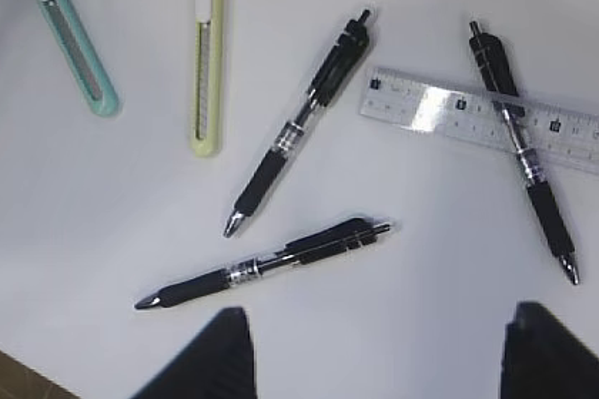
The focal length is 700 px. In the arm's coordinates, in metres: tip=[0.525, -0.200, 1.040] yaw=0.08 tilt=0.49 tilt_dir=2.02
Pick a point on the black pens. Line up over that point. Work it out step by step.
Black pens: pixel (300, 120)
Spot straight below the gripper: (457, 238)
Gap right in the image ≈ -0.085 m
Gap up in the image ≈ 0.065 m
Image right, in the arm's axes = (cos(yaw), sin(yaw)) = (cos(0.08), sin(0.08)) = (0.997, 0.080)
Image up, in the arm's axes = (-sin(yaw), cos(yaw)) = (-0.080, 0.997)
Move = gap right · image right + gap up · image up = -0.085 · (0.997, 0.080) + 0.065 · (-0.080, 0.997) = (-0.090, 0.058) m
Goal = tip + move = (0.525, -0.200) + (-0.090, 0.058) = (0.435, -0.142) m
Distance to move = √((-0.090)² + 0.058²) = 0.107 m
Lined up to begin with (within 0.02 m)? 0.107 ≥ 0.02, so no
